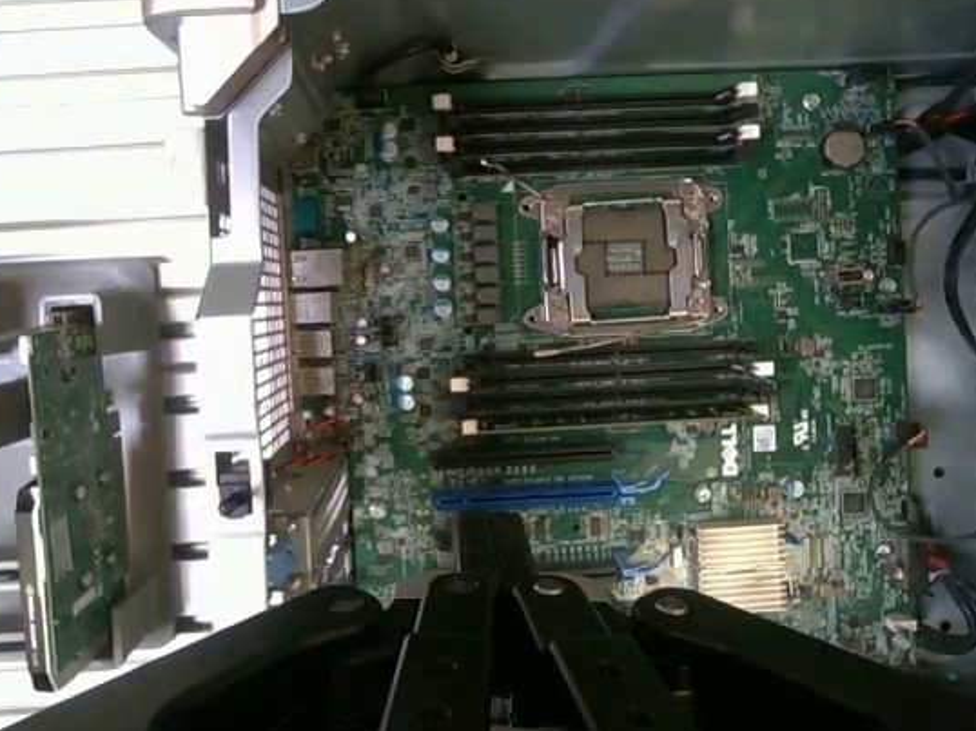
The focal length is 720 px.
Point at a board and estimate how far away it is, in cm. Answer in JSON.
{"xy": [802, 224], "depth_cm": 35.7}
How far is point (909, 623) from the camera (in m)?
0.363
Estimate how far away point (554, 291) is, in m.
0.354
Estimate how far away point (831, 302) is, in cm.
35.9
